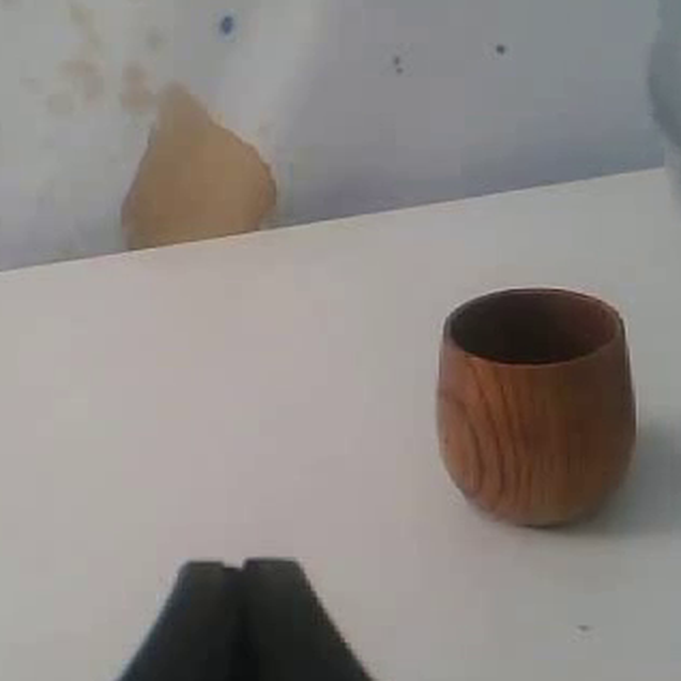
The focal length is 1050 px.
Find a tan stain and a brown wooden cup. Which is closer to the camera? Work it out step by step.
Tan stain: pixel (198, 172), depth ≈ 74.7 cm
Brown wooden cup: pixel (536, 410), depth ≈ 37.8 cm
Compare the depths: 37.8 < 74.7
Closer to the camera: brown wooden cup
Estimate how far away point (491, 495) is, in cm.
40.2
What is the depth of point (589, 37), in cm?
72.1
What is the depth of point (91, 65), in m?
0.709
